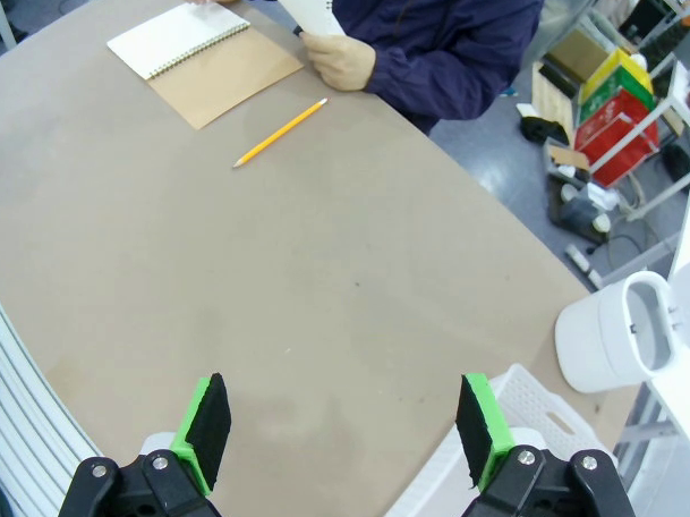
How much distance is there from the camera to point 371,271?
489mm

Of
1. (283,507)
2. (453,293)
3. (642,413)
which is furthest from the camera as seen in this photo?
(642,413)

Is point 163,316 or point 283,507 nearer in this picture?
point 283,507

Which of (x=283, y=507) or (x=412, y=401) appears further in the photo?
(x=412, y=401)

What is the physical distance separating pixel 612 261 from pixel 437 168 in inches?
67.25

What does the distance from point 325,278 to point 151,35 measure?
1.663 feet

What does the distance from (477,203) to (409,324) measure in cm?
21.3

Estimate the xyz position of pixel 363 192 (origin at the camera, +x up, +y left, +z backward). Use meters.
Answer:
(0.086, -0.023, -0.530)

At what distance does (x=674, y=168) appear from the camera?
2.183 metres

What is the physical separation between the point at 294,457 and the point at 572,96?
2556mm

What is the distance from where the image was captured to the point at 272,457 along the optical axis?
1.269 feet

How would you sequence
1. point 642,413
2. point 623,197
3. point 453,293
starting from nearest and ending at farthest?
1. point 453,293
2. point 642,413
3. point 623,197

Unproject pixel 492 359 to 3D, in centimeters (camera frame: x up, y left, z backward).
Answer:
(-12.5, -18.2, -47.8)

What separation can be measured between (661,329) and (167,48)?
84.0 cm

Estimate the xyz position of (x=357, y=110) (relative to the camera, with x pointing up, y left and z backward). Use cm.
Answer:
(21.9, -1.8, -58.4)

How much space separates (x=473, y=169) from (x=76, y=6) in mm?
2370

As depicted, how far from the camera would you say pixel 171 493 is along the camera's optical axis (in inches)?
3.06

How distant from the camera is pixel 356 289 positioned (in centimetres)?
47.7

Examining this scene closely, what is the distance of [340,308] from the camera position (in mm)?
464

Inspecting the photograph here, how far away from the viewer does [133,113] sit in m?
0.505

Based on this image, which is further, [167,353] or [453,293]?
[453,293]

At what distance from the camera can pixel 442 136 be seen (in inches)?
71.22

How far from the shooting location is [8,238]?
40.2 centimetres
